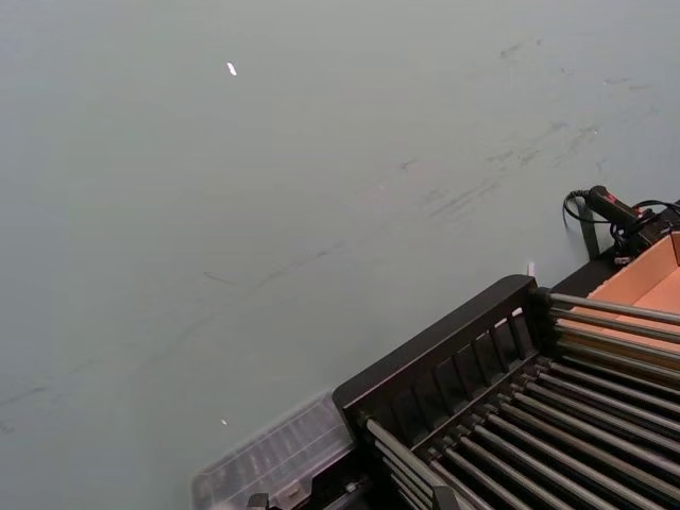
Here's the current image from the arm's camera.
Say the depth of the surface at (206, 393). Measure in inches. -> ~16.4in
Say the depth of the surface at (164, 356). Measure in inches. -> ~15.6in
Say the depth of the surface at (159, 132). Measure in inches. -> ~13.7in
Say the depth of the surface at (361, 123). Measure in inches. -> ~15.9in
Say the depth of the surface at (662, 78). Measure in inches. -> ~22.2in
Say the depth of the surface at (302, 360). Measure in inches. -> ~17.5in
